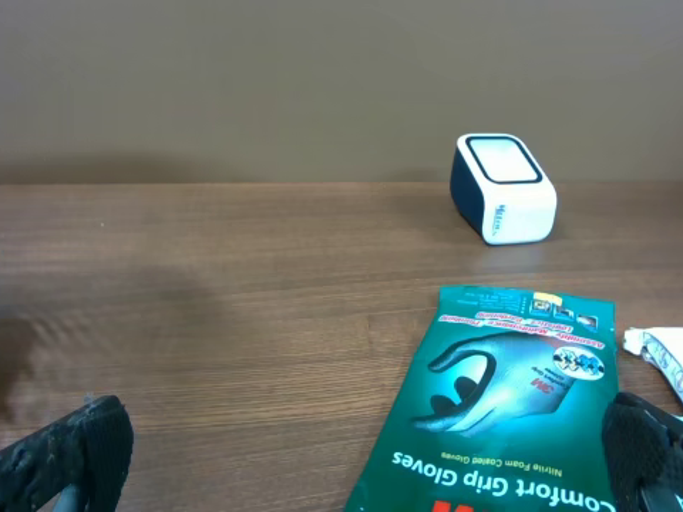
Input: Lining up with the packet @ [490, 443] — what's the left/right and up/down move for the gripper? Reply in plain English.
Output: Correction is 6.7 centimetres to the right and 13.5 centimetres down.
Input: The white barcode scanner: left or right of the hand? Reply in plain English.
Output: The answer is right.
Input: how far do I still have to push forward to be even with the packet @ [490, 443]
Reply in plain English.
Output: It's 11.6 centimetres.
